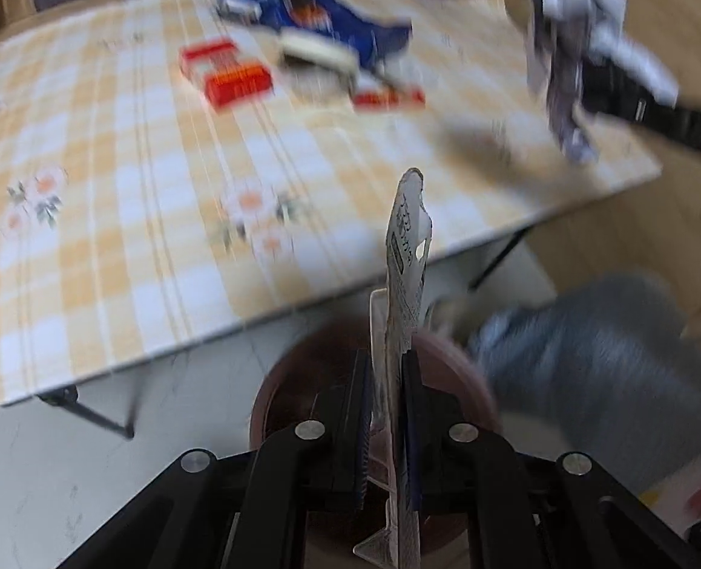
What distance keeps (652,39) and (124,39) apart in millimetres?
946

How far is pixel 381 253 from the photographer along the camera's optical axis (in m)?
0.249

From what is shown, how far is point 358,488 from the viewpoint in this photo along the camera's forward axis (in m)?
0.065

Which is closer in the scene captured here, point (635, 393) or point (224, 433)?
point (635, 393)

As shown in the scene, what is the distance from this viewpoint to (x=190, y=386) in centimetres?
62.6

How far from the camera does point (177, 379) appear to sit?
625 mm

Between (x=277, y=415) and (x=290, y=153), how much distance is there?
0.258 metres

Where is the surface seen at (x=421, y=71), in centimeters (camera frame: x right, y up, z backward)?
(8.2, 26.1, -39.6)

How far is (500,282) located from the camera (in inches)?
35.57

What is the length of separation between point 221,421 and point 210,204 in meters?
0.501

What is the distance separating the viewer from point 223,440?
0.596m

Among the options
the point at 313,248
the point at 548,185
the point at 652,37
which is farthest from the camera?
the point at 652,37

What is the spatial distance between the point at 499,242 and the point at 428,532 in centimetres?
83.2

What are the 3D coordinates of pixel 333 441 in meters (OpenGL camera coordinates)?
(-0.004, -0.035, -0.078)

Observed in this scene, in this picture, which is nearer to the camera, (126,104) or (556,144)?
(126,104)

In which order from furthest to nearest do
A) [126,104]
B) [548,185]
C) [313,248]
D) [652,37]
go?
[652,37] > [548,185] > [126,104] > [313,248]

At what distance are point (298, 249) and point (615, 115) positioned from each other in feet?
0.708

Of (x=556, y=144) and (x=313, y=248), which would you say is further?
(x=556, y=144)

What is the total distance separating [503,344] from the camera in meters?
0.481

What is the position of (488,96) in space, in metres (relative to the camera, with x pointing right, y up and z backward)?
(0.174, 0.241, -0.410)

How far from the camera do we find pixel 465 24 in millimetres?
562

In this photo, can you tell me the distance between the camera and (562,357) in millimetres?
355

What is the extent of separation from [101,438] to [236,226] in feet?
1.910
